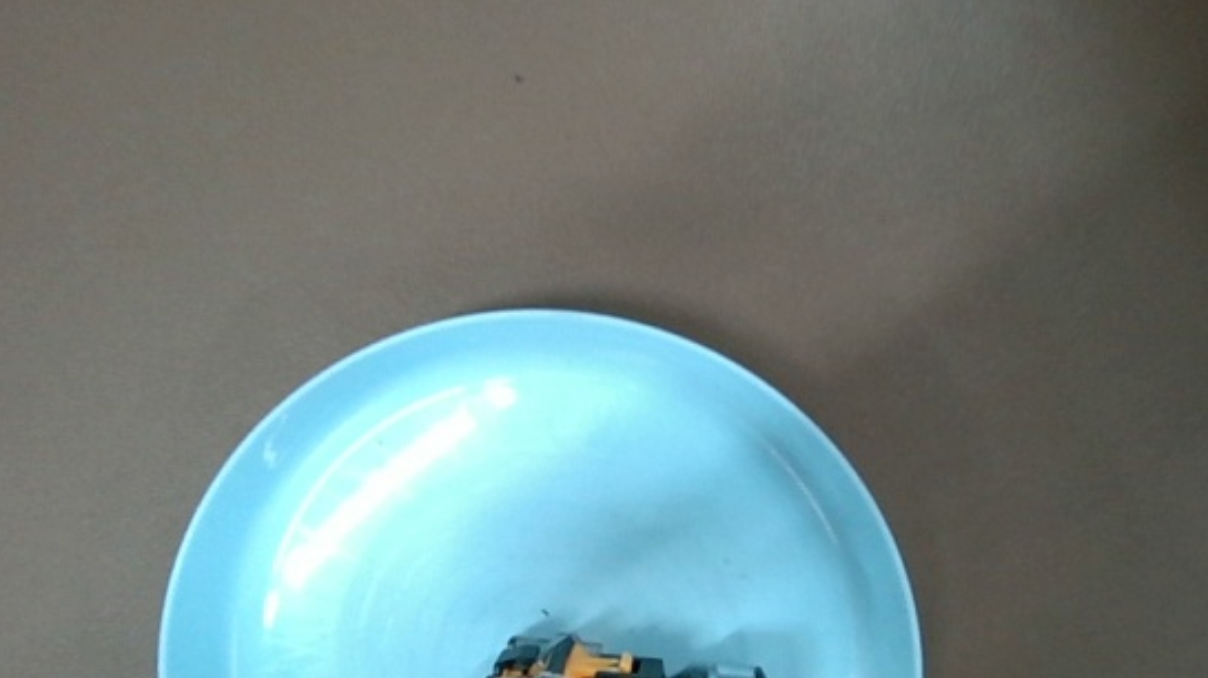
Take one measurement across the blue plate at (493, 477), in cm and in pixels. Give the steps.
True size ~ 18.4 cm
Edge pixels: (162, 632), (916, 632)
Size in the image = 916 - 162 = 754 px
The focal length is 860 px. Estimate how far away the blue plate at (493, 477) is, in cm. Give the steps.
Distance from the camera = focal length * true size / size in the image = 860 * 18.4 / 754 = 21.0 cm
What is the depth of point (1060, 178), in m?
0.22
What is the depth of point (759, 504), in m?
0.21
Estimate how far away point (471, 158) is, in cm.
21.2
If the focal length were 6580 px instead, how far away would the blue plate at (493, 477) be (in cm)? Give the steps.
Distance from the camera = focal length * true size / size in the image = 6580 * 18.4 / 754 = 160.6 cm
